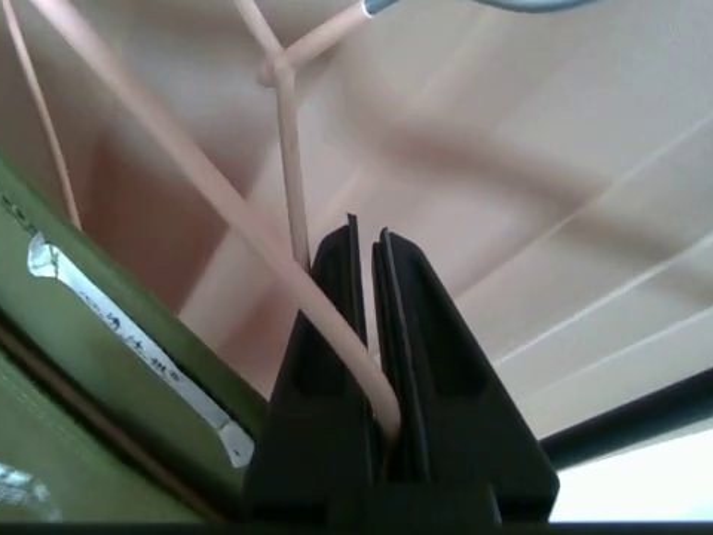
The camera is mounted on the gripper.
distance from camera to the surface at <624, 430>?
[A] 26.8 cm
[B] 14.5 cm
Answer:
[A] 26.8 cm
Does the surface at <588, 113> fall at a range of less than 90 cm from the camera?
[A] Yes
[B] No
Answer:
[A] Yes
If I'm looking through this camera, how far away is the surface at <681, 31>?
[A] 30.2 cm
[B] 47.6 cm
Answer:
[A] 30.2 cm
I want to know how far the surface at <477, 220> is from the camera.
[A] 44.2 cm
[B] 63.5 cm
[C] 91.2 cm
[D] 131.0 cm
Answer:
[A] 44.2 cm
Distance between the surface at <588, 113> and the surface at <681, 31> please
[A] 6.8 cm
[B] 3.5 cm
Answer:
[A] 6.8 cm
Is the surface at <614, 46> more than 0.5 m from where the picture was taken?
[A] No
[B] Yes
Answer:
[A] No
